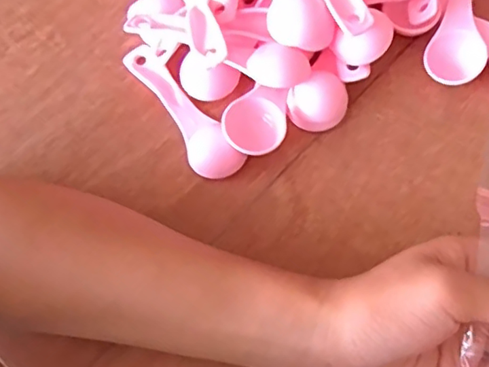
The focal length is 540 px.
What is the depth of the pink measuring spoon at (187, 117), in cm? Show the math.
Edge pixels: (132, 49), (229, 176)
True span across the view ≈ 9.8 cm
Apparent span = √((229 - 132)² + (176 - 49)²) = 160 px
Distance = focal length × true span / apparent span = 540 × 9.8 / 160 = 33.1 cm
